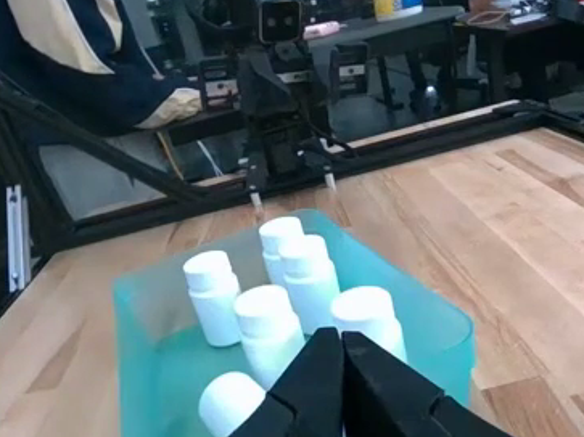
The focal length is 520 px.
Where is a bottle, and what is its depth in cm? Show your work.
Pixel: (214, 289)
Opposite edges: (201, 255), (234, 343)
Size in pixels = √((234 − 201)² + (343 − 255)²) = 94 px
Real size ≈ 7.7 cm
Distance from the camera = focal length × real size / size in pixels = 520 × 7.7 / 94 = 42.6 cm
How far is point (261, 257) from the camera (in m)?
0.457
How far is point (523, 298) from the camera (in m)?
0.385
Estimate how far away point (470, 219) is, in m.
0.527
